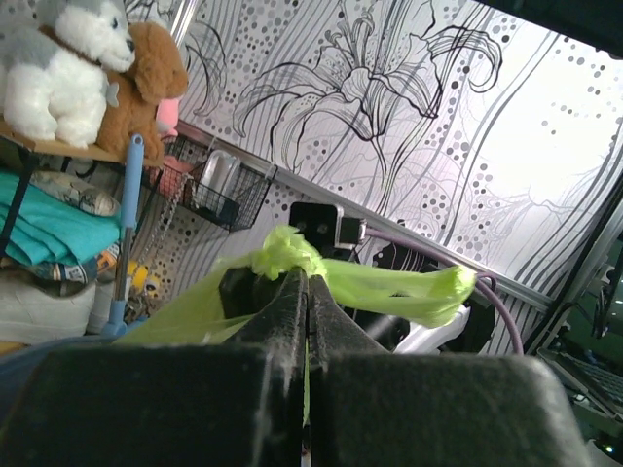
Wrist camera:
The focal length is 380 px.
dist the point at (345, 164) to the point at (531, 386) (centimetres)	85
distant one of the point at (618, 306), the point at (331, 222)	point at (618, 306)
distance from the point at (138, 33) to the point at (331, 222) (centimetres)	53
